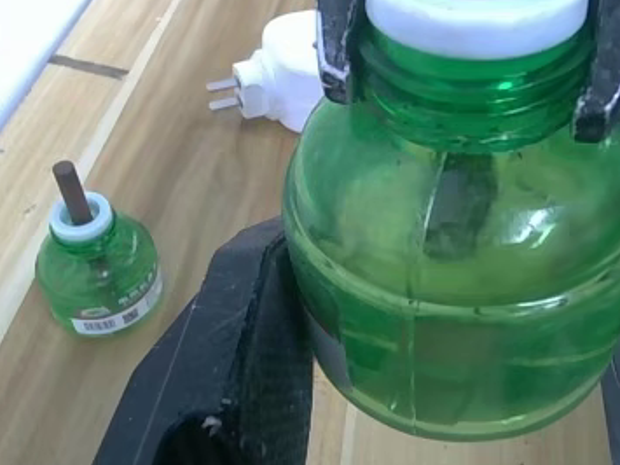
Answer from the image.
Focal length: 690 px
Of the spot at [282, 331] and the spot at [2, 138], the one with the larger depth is the spot at [2, 138].
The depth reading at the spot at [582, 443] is 10.1 inches.
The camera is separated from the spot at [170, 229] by 12.8 inches.
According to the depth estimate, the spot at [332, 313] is 3.0 inches from the camera.
